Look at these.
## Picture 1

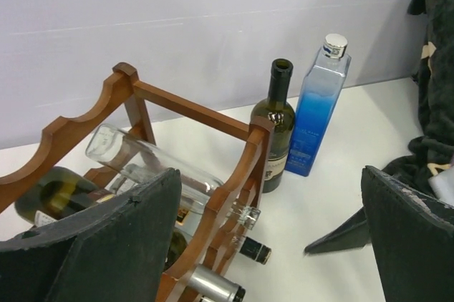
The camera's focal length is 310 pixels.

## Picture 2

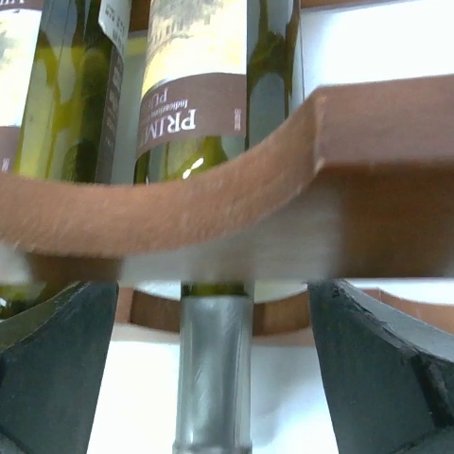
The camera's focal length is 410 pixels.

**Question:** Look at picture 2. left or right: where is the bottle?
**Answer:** left

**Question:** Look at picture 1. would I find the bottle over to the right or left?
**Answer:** right

